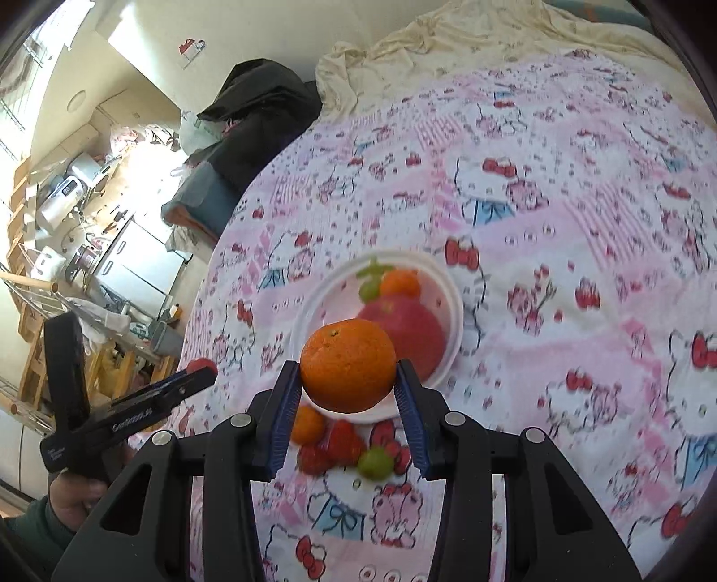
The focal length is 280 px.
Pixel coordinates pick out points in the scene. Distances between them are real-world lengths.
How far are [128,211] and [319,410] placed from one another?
120.80 inches

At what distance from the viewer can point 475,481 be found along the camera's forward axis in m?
0.05

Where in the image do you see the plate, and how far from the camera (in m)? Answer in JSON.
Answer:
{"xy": [453, 323], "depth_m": 0.243}

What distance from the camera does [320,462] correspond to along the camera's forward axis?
227 mm

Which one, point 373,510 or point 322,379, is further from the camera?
point 373,510

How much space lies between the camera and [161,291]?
2.22 m

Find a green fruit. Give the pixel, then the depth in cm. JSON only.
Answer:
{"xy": [377, 464], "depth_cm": 19.7}

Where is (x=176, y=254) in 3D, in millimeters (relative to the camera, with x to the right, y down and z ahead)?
(-1761, -441, 2436)

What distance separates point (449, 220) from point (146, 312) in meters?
2.61

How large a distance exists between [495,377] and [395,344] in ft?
0.30

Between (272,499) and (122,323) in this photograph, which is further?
(122,323)

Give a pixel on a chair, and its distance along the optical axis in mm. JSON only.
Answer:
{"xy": [256, 112], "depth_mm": 888}

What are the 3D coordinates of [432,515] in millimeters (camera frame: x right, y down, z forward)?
(68, 174, 161)

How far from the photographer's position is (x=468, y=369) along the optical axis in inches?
8.72

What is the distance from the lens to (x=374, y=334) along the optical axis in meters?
0.12

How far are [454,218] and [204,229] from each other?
0.54 meters

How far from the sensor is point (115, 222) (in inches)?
79.26

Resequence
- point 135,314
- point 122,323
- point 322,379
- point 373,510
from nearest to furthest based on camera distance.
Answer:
point 322,379 < point 373,510 < point 122,323 < point 135,314

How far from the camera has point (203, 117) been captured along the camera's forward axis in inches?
35.90

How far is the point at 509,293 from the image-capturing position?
0.755 feet
